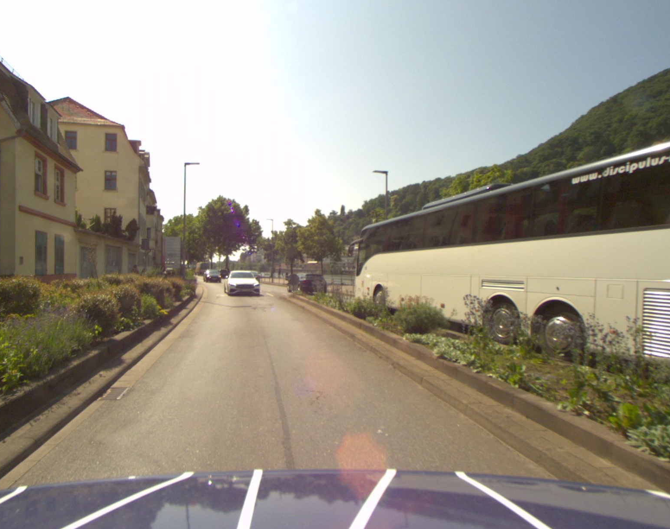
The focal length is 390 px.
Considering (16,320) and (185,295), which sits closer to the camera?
(16,320)

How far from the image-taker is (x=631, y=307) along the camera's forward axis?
6.47 m

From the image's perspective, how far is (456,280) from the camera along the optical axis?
10340mm

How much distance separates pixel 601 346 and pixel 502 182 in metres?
14.9

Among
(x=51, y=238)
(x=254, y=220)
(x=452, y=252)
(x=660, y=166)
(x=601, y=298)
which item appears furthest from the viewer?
(x=254, y=220)

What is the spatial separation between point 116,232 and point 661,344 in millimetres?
31405

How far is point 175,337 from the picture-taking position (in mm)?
8986

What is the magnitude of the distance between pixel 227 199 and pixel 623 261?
232ft

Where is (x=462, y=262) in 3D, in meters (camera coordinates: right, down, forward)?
(2.86, -0.03, 10.19)

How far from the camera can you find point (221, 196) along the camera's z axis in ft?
238

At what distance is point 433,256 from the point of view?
11441 millimetres

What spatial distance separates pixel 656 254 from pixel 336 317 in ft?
22.1

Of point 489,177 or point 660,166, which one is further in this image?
point 489,177

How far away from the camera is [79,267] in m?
20.6

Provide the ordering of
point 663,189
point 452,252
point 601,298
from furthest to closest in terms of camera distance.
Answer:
1. point 452,252
2. point 663,189
3. point 601,298

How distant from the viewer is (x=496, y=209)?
9344 millimetres

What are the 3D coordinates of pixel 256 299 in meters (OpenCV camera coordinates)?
(-4.35, 1.82, 20.29)

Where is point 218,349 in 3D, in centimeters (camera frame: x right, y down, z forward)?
(-251, 177, 787)

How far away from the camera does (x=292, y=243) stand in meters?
53.8

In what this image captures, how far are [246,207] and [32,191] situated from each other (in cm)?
5791

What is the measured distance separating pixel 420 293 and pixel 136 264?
29.5m

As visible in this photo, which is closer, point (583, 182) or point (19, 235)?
point (583, 182)

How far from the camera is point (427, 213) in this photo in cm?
1190
